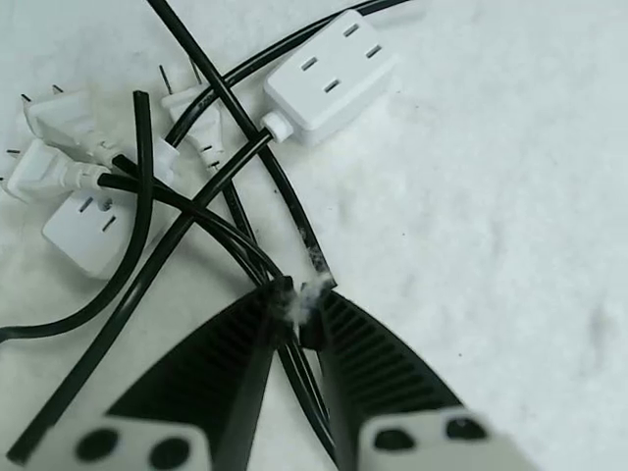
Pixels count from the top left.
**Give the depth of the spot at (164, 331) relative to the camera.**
17.7 cm

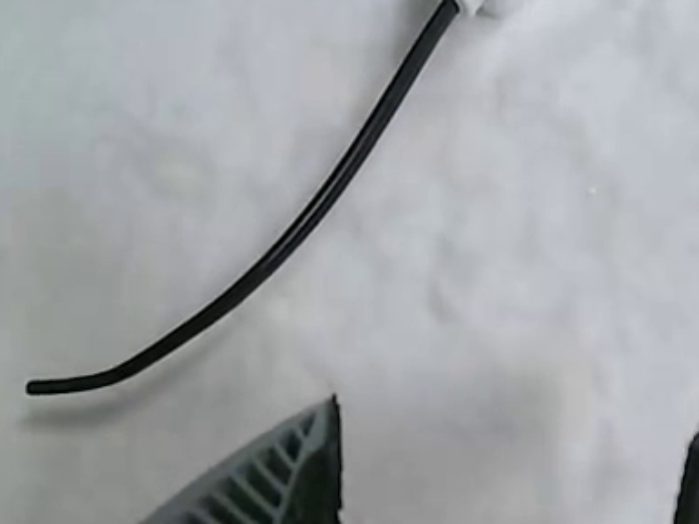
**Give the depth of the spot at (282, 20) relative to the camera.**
18.0 cm

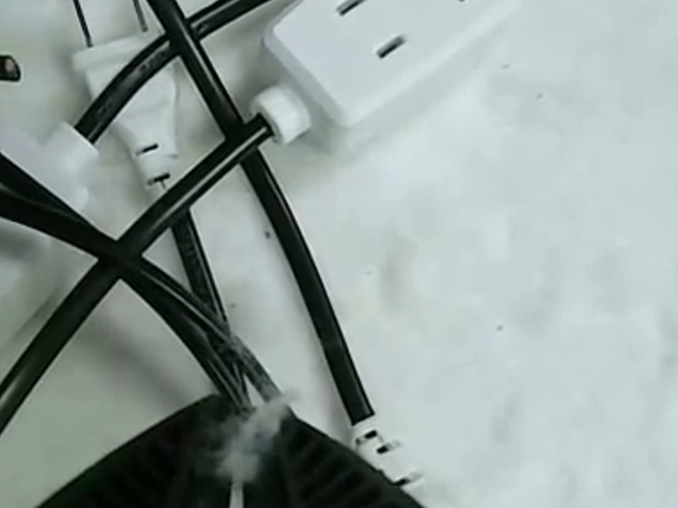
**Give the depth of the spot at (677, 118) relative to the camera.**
19.0 cm

